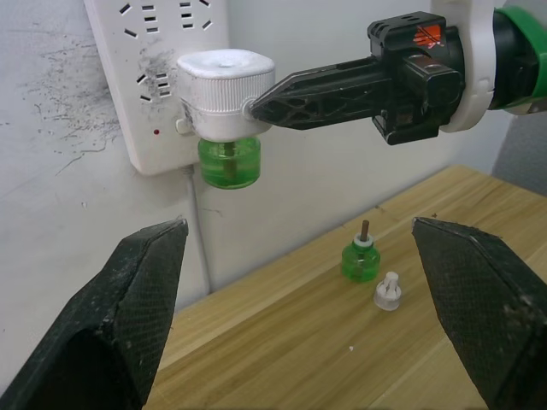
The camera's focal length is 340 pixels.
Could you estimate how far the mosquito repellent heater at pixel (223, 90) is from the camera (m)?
It's 0.184 meters away.

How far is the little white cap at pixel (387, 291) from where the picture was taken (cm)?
Roughly 36.5 centimeters.

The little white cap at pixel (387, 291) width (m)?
0.027 meters

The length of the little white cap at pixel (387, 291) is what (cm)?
4.0 centimeters or so.

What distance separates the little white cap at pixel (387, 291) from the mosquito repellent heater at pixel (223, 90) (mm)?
About 285 millimeters.

